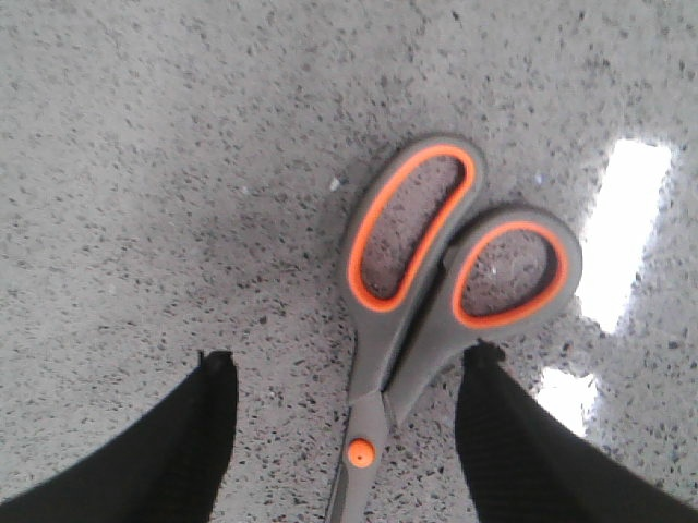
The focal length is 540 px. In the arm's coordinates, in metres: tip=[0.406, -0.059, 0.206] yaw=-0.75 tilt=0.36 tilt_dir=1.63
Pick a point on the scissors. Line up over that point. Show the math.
Scissors: at (410, 331)
Spot straight below the gripper: (403, 306)
Error right in the picture ≈ 0.002 m
Error up in the picture ≈ -0.010 m
Picture right, in the arm's axes = (cos(yaw), sin(yaw)) = (cos(-0.75), sin(-0.75)) = (0.732, -0.682)
Picture up, in the arm's axes = (-sin(yaw), cos(yaw)) = (0.682, 0.732)
Move = error right × picture right + error up × picture up = 0.002 × (0.732, -0.682) + (-0.010) × (0.682, 0.732) = (-0.005, -0.009) m
New position = tip + move = (0.406, -0.059) + (-0.005, -0.009) = (0.401, -0.068) m
Distance to move = √((-0.005)² + (-0.009)²) = 0.010 m
Lined up before the move (within 0.02 m)? 0.010 < 0.02, so yes
